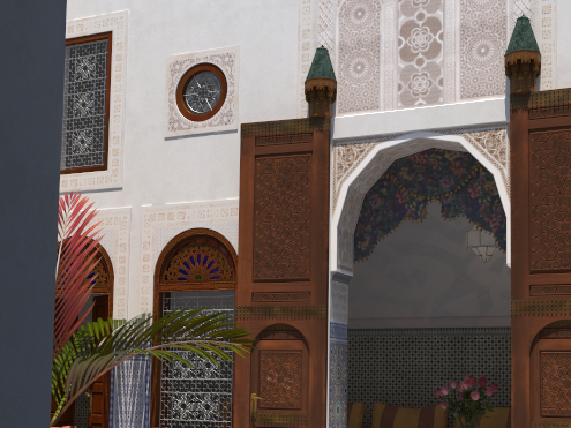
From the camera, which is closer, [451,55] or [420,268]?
[451,55]

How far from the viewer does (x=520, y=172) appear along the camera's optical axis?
5.54 meters

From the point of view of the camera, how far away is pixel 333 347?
5.98m

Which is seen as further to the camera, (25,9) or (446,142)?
(446,142)

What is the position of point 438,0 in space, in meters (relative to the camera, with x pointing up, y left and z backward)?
(1.23, -0.89, -5.98)

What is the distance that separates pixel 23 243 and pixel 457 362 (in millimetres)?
7170

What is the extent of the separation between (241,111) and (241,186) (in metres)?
0.53

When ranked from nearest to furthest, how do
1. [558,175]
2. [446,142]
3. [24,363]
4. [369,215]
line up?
[24,363] < [558,175] < [446,142] < [369,215]

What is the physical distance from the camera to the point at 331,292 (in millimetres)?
5996

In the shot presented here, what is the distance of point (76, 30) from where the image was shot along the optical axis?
23.5 ft

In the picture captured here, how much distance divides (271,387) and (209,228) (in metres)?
1.11

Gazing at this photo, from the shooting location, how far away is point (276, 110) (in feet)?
20.8

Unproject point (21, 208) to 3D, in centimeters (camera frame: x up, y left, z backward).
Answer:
(1, 27, -104)

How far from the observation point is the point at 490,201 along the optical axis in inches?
234

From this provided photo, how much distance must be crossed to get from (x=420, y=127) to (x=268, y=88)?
3.49 ft

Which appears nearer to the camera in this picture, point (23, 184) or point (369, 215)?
point (23, 184)

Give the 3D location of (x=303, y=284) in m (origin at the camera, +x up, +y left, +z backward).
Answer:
(-0.42, -0.11, -5.98)

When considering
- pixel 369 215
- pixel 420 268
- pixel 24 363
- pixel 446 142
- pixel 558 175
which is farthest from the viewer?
pixel 420 268

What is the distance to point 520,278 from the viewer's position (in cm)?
544

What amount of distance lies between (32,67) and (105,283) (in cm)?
578

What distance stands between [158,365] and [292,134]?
1711 millimetres

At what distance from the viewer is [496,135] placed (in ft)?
18.7

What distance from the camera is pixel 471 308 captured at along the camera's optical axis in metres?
7.95
